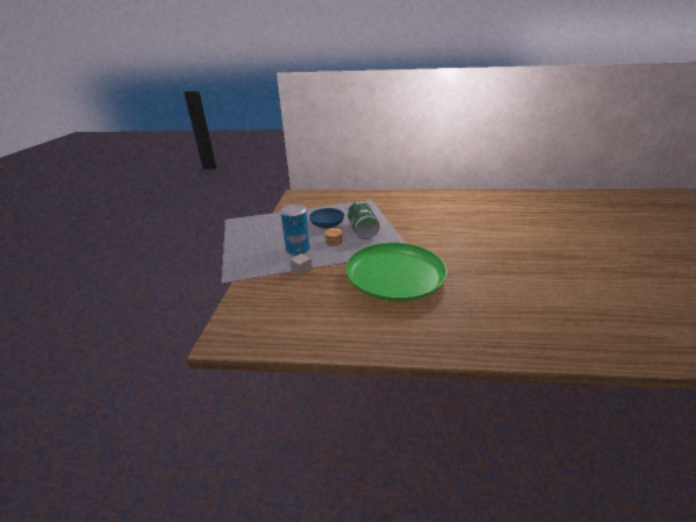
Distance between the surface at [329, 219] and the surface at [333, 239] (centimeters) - 16.3 cm
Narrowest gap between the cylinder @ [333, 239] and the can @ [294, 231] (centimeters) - 4.8 cm
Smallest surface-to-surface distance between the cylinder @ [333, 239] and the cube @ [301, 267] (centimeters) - 11.7 cm
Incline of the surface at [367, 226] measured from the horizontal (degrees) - 89°
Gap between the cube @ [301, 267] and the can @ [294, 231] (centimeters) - 5.0 cm
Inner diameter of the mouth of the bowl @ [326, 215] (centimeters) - 10.3 cm
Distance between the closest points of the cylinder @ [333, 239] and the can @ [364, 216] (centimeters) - 3.4 cm
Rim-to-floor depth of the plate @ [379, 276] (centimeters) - 2.0 cm
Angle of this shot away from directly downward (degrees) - 58°
